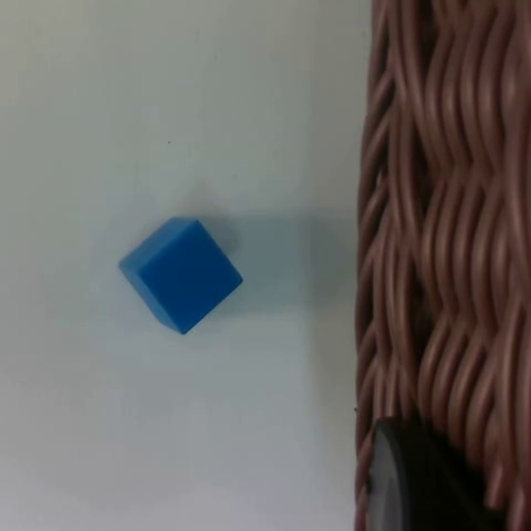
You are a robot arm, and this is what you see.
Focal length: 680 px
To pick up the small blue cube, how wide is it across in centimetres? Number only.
3.6

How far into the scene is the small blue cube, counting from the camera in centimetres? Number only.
24.4

